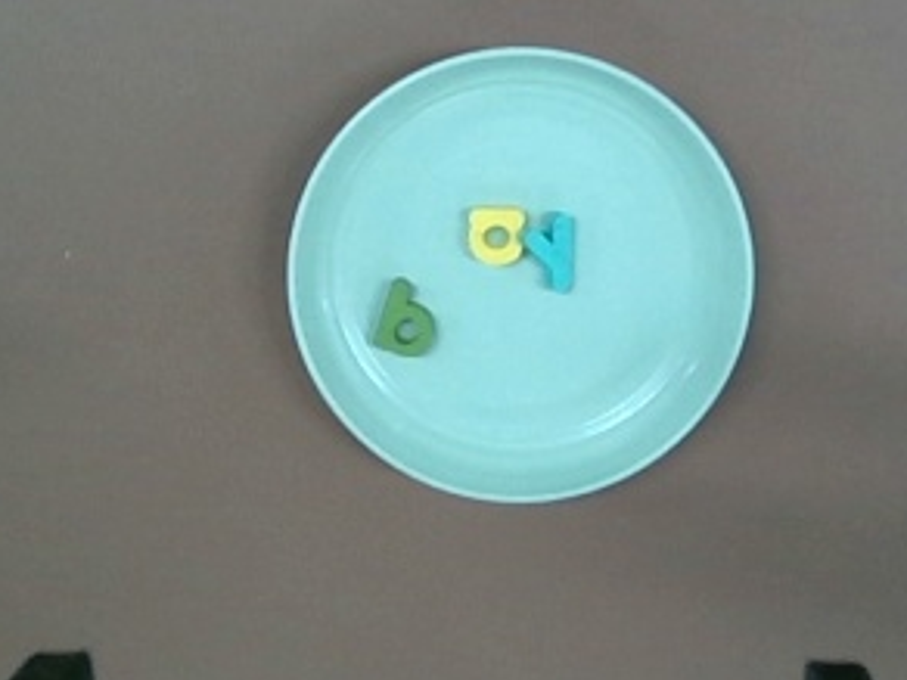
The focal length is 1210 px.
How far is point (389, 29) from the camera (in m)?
0.52
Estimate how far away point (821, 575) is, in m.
0.56
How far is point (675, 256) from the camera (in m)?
0.53
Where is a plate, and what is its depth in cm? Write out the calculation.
Pixel: (523, 448)
Edges: (357, 438), (683, 113)
Apparent size = sqrt((683 - 357)**2 + (438 - 113)**2) = 460 px
Actual size ~ 19.8 cm
Depth = focal length * actual size / apparent size = 1210 * 19.8 / 460 = 52.1 cm
